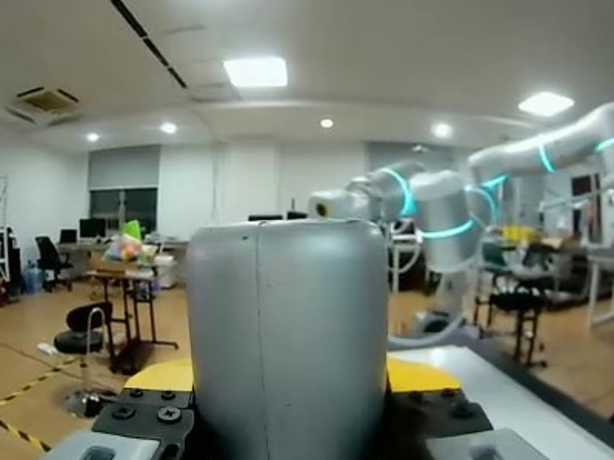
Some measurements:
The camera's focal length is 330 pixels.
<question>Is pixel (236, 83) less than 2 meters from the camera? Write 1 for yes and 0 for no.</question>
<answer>0</answer>
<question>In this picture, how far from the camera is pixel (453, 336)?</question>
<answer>0.76 meters</answer>
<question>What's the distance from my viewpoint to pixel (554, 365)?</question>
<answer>1.78 meters</answer>
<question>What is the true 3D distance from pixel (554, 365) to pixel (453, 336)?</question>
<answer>1.96 meters</answer>
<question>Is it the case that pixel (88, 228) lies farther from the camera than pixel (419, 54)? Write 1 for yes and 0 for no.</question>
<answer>1</answer>
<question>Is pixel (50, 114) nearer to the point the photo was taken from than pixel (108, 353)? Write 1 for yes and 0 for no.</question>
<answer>0</answer>
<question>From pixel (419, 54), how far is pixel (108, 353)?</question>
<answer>3.74 meters</answer>
